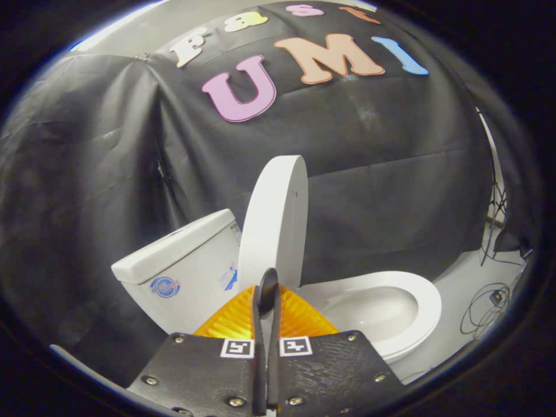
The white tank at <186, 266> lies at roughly 0.290 metres from the camera.
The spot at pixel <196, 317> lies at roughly 0.263 metres from the camera.
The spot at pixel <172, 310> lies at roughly 0.230 metres from the camera.
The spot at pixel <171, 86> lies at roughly 0.675 metres from the camera.
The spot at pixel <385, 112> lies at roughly 0.506 metres from the camera.
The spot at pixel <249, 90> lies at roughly 0.622 metres from the camera.
